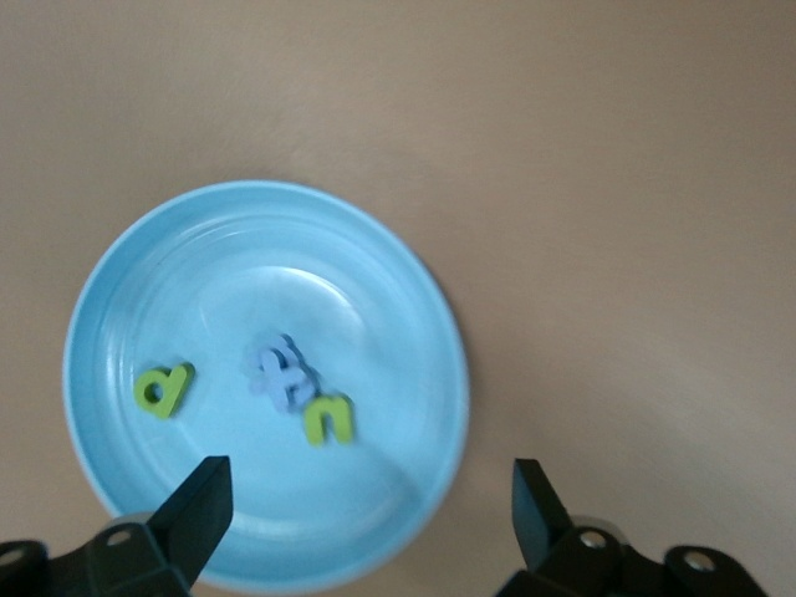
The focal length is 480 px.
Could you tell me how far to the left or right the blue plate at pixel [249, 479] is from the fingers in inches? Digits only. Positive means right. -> -2.8
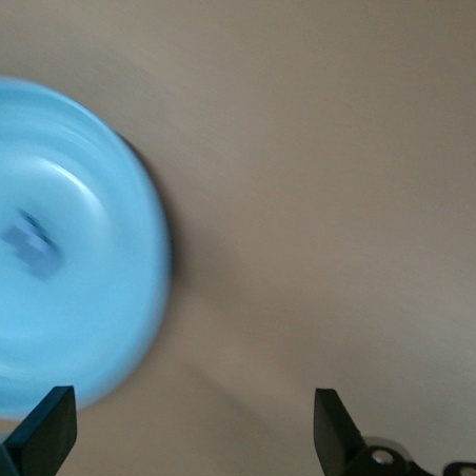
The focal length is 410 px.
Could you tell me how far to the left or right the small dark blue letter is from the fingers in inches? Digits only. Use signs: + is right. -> -4.2
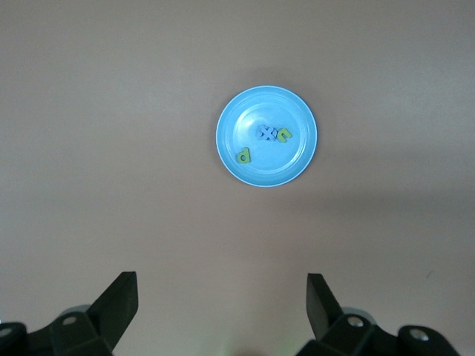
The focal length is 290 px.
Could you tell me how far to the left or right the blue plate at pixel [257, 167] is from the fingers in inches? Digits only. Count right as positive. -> 1.8
